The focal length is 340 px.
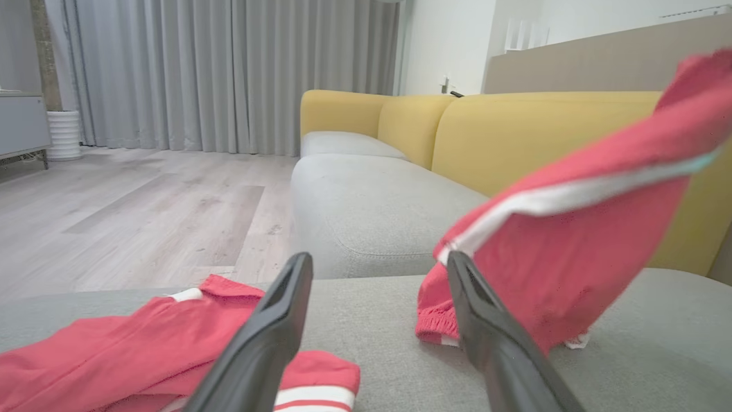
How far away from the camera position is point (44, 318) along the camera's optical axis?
315 millimetres

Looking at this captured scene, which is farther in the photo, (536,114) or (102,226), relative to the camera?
(102,226)

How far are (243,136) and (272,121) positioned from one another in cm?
32.3

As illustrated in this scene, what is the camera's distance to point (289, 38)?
3.353 meters

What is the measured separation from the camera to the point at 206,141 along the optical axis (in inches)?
135.58

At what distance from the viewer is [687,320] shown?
367mm

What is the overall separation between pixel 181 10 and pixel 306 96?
1.459 m

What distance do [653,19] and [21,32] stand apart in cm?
373.4

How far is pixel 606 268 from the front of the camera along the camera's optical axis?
213 mm

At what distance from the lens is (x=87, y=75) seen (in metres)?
3.099

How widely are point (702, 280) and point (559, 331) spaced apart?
516mm

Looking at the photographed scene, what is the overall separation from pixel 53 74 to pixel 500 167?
3.155 meters

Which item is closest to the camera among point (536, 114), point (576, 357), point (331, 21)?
point (576, 357)

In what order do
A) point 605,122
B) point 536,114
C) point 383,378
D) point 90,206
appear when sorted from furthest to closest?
point 90,206 > point 536,114 > point 605,122 > point 383,378

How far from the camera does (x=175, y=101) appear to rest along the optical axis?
3.304 meters

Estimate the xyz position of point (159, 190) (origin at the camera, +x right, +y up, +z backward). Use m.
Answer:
(-1.219, 0.090, -2.036)

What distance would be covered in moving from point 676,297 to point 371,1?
3654 millimetres

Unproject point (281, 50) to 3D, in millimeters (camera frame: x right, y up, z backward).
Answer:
(-796, 1475, -3369)

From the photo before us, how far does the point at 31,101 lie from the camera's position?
83.54 inches

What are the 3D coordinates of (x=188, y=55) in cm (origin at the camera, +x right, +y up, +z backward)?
(-161.5, 137.5, -323.3)

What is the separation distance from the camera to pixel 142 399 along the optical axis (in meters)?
0.184

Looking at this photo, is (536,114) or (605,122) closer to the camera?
(605,122)

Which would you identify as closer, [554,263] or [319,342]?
[554,263]
